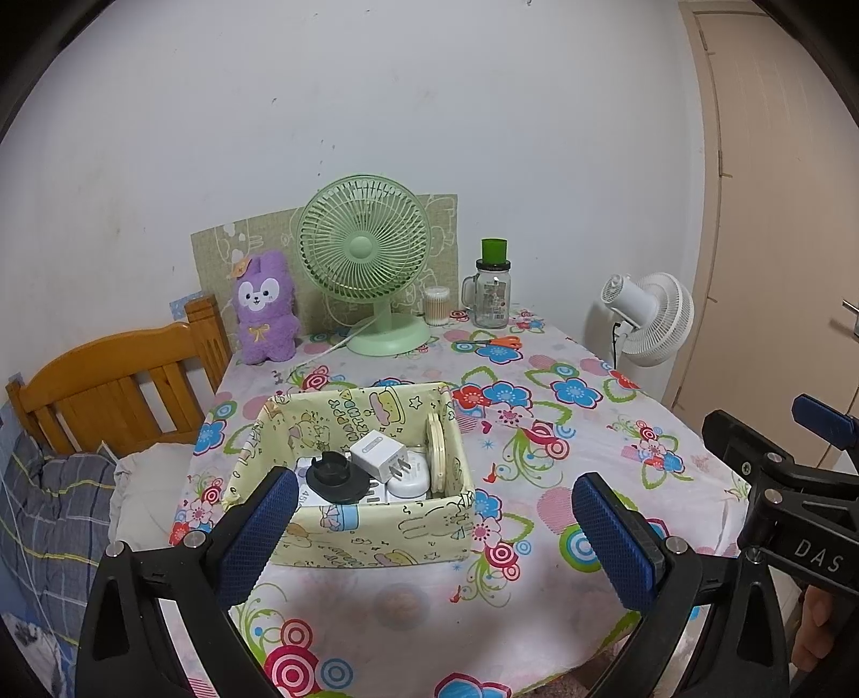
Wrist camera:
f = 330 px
**If the green desk fan at (365,269) and the cotton-swab jar swapped places, would the green desk fan at (365,269) look smaller to the camera afterward?**
yes

**With x increasing toward the image's left edge, which of the white floor fan at (650,320) or the white plug charger has the smaller x?**
the white floor fan

**Scanning the image from right to left, is the cotton-swab jar passed before the white floor fan at (650,320)?**
no

**If the purple plush were shoved to the right across the picture, would it head toward the edge or the middle?**
the middle

**Which side of the frame should the arm head for if it wants to avoid the purple plush: right or left?**
right

**If both were the same real size, which would look bigger in the photo: the purple plush or the cream round disc?**
the cream round disc

